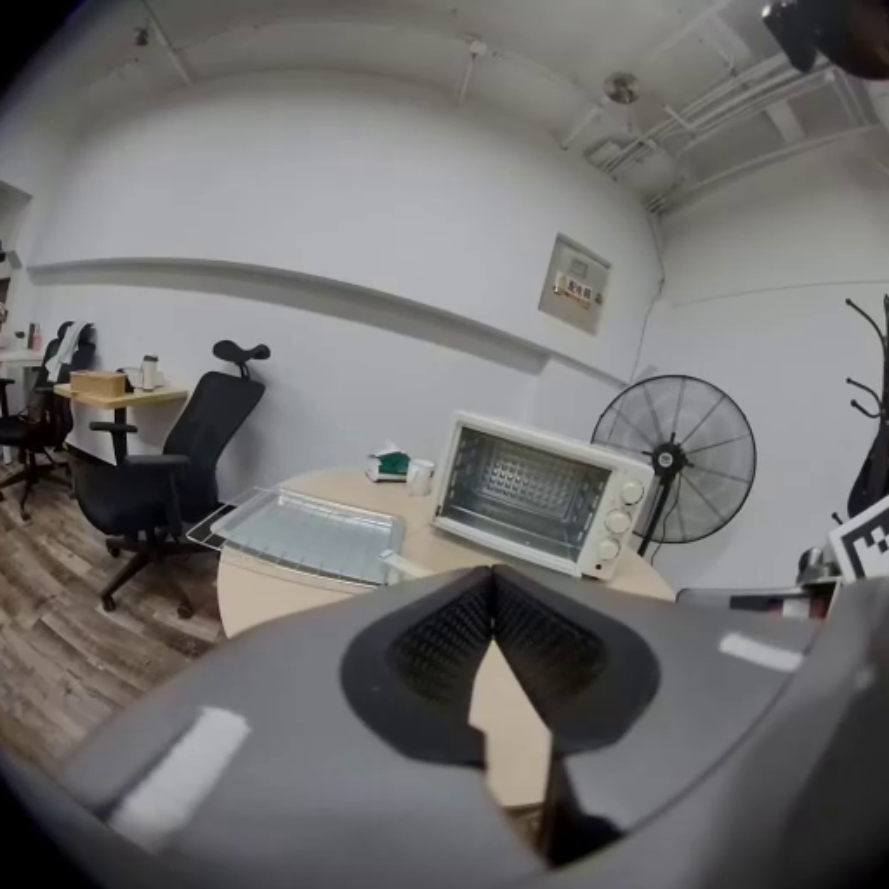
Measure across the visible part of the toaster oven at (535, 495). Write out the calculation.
Real size ≈ 40.8 cm
Edge pixels: (439, 464), (634, 527)
Size in the image = √((634 - 439)² + (527 - 464)²) = 205 px
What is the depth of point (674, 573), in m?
1.185
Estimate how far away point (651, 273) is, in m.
1.547
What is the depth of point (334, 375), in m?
1.261
